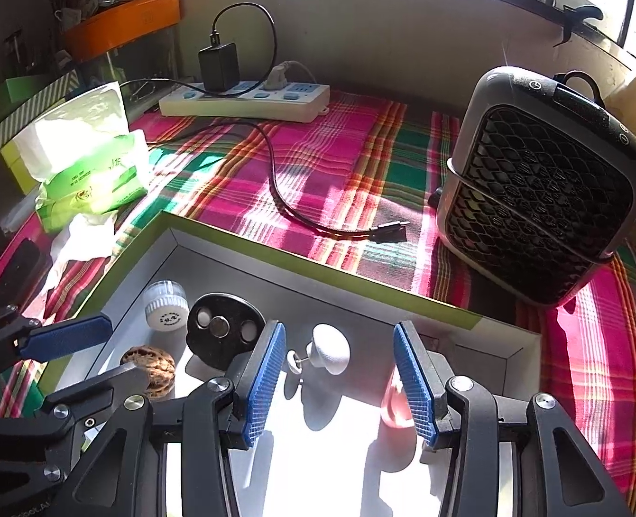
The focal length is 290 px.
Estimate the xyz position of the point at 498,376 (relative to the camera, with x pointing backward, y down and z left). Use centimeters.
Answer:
(-13.5, 6.9, -10.3)

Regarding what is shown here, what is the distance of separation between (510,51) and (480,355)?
416 millimetres

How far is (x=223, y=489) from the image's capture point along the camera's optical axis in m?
0.044

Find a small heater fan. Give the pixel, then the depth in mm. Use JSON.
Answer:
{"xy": [543, 195], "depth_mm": 113}

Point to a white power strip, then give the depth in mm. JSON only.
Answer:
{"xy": [244, 100], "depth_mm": 317}

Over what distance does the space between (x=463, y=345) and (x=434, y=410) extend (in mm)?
94

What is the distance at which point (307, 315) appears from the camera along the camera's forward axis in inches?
6.56

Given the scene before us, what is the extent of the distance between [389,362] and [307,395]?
47 millimetres

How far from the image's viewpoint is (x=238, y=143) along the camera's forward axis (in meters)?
0.289

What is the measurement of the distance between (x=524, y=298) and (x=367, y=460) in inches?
5.38

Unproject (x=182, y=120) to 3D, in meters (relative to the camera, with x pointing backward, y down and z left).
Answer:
(-0.348, -0.192, 0.194)

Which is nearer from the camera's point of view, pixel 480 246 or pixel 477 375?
pixel 477 375

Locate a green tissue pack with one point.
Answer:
(87,174)

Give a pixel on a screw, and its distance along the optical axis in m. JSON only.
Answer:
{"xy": [327, 348], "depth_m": 0.131}

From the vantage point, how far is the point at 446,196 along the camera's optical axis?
0.544ft

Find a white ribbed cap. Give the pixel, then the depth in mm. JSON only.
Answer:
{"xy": [167, 304], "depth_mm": 142}

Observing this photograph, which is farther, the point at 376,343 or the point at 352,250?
the point at 352,250

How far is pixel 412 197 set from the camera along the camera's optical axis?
234 millimetres

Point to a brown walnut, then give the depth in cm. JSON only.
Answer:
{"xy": [152, 367], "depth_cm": 12.2}

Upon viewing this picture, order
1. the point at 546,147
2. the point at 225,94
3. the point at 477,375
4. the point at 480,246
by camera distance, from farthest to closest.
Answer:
the point at 225,94
the point at 480,246
the point at 477,375
the point at 546,147

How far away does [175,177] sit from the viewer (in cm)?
25.9

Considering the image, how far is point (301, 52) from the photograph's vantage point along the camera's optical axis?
0.405 metres

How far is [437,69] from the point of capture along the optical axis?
0.346 metres
